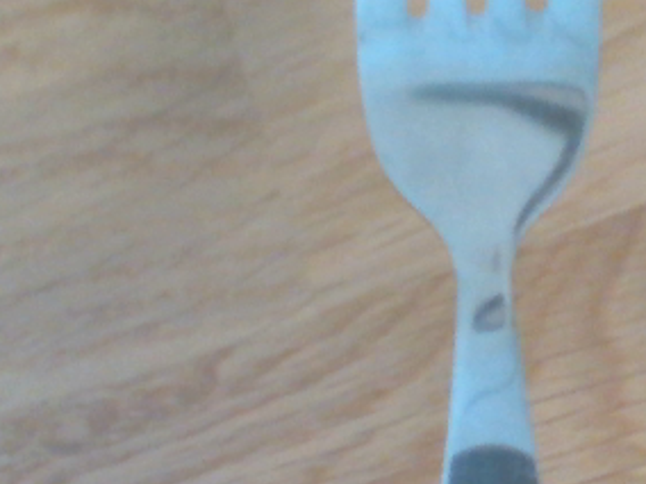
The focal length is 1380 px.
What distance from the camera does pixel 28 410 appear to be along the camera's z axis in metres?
0.194

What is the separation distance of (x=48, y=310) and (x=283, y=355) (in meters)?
0.034

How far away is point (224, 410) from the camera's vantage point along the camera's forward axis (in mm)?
193

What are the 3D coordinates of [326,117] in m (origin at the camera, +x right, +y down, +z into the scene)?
(0.000, -0.018, 0.196)

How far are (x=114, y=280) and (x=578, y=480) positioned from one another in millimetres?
69

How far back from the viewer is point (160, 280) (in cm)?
19.5

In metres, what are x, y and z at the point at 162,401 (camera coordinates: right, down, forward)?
(-0.023, 0.023, 0.193)

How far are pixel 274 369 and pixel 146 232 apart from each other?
1.05 inches

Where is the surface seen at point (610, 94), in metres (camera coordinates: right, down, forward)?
(0.039, -0.020, 0.194)

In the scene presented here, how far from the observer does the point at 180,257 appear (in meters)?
0.195

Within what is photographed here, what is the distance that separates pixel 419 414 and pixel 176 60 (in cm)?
6.1

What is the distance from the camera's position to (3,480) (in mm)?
193

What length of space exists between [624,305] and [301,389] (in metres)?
0.045

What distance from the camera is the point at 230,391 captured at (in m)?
0.193

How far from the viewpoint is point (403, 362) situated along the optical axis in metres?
0.192

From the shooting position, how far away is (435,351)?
19.2cm

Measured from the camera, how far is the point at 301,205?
19.5 cm
